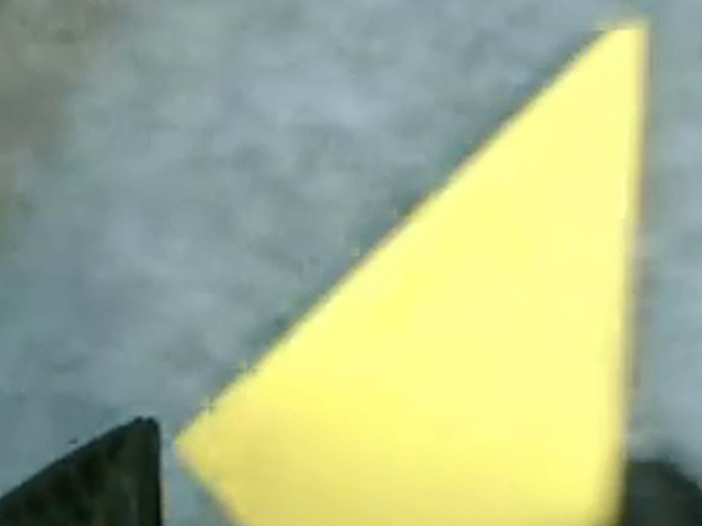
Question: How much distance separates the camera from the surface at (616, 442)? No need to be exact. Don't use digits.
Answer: Nine centimetres

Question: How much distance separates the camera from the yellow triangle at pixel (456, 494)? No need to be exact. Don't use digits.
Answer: Nine centimetres

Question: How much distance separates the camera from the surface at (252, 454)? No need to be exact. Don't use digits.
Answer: Ten centimetres

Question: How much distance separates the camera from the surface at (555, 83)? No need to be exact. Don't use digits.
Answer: Nine centimetres

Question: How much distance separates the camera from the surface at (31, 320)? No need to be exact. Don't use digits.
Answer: Ten centimetres

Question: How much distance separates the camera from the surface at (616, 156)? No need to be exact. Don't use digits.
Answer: Nine centimetres

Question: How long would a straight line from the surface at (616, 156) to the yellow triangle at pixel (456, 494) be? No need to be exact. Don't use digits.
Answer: Three centimetres

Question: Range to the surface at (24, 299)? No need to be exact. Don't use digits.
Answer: Ten centimetres

